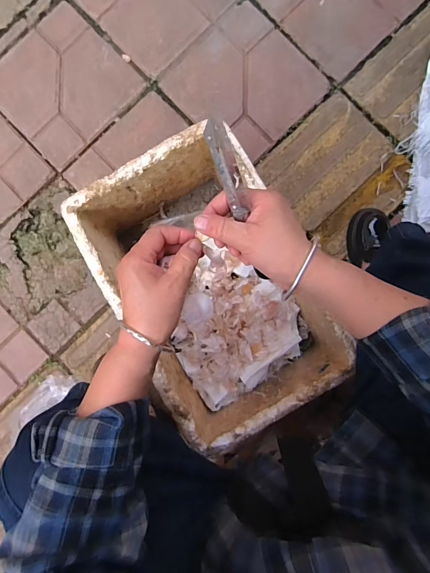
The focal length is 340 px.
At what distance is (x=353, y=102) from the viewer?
80.3cm

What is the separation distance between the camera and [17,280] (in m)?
0.812

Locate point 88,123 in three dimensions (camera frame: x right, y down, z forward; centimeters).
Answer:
(-30.0, -38.5, 81.1)

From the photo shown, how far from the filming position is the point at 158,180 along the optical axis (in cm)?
62.5

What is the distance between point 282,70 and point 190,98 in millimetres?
225

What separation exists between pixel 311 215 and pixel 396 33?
470 mm

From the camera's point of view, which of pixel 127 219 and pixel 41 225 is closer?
pixel 127 219

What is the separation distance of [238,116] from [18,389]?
833mm

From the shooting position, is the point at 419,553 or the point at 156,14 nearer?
the point at 419,553

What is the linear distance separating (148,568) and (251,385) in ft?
1.155

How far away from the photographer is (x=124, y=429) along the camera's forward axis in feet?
0.966

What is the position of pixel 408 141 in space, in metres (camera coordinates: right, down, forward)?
(0.435, -0.327, 0.771)

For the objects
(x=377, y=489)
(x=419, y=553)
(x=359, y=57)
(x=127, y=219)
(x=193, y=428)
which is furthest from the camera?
(x=359, y=57)

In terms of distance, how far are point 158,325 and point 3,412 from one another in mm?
749

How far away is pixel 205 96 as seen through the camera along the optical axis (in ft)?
2.641

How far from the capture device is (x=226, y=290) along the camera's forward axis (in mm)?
689

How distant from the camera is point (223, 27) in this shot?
0.802 meters

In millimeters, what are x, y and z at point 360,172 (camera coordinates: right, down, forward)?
(335, -262, 789)

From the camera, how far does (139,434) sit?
0.313m

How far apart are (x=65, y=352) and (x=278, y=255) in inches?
27.20

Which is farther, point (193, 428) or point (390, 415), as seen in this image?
point (193, 428)

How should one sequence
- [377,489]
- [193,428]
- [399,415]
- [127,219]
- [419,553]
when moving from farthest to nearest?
[127,219] → [193,428] → [399,415] → [377,489] → [419,553]

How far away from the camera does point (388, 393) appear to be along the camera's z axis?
39.1 centimetres
